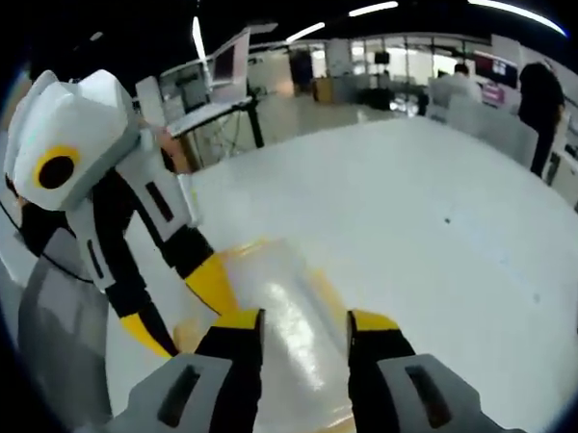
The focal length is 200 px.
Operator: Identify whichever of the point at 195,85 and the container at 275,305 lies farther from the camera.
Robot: The point at 195,85.
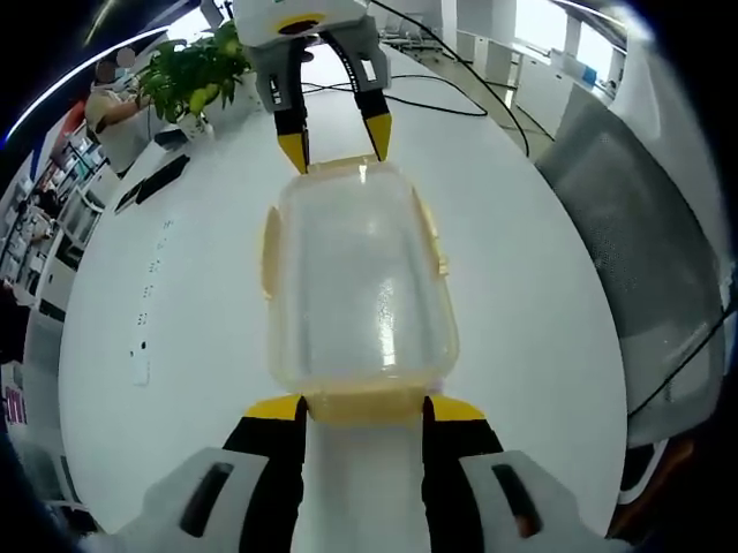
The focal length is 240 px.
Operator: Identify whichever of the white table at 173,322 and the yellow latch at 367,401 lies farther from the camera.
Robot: The white table.
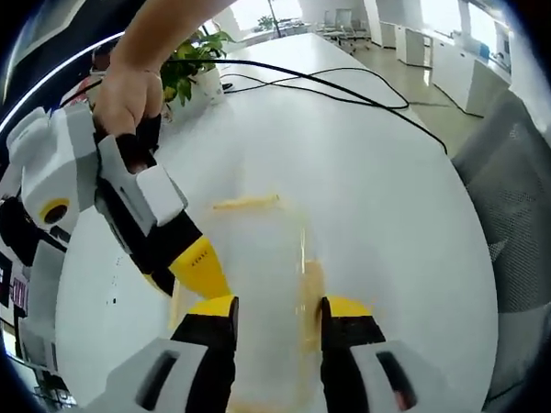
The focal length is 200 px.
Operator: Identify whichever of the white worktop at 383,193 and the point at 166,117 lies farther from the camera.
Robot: The point at 166,117.
